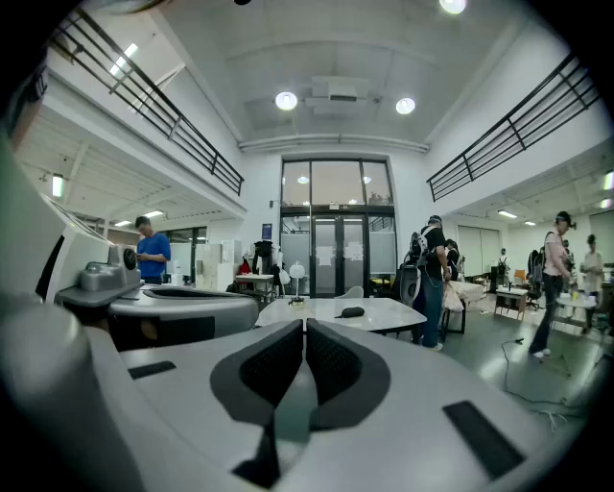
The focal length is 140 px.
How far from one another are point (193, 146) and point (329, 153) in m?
3.721

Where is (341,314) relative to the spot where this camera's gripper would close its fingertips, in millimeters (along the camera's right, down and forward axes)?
(257, 403, 856)

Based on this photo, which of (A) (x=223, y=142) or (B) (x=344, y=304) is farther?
(A) (x=223, y=142)

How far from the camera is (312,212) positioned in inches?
163.87

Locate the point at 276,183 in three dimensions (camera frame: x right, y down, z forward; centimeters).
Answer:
(-86.0, -199.9, 403.2)

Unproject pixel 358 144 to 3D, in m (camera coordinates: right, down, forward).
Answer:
(1.678, -3.371, 3.871)

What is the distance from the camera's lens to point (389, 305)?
1.091 meters

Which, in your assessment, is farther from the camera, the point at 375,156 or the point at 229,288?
the point at 375,156

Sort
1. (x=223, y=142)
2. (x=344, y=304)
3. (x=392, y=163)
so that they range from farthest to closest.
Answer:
(x=392, y=163) > (x=223, y=142) > (x=344, y=304)

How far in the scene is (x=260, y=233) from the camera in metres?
3.947

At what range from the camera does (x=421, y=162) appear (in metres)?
3.669

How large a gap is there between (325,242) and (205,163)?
362.2cm

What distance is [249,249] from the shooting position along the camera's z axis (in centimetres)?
369.3

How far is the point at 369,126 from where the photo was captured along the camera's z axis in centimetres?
341.4

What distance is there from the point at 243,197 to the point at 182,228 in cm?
274.9

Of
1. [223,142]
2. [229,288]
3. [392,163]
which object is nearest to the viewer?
[229,288]

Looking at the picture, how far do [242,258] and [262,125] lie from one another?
4.411 metres

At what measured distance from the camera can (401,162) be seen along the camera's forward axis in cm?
375.7

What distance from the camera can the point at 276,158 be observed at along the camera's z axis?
13.425 feet

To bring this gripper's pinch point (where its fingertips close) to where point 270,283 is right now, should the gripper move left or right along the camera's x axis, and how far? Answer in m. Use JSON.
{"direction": "left", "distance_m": 0.793}

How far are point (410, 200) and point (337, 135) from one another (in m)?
2.897

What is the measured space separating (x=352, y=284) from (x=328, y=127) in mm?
4799

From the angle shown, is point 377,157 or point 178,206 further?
point 377,157

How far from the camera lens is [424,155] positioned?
358.1 cm

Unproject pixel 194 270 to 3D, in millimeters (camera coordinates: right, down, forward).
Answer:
(-3817, 689, 4230)

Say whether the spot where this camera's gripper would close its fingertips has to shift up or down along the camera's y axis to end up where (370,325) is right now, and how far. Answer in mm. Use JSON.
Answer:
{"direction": "down", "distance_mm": 397}

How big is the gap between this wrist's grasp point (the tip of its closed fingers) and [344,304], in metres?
1.240
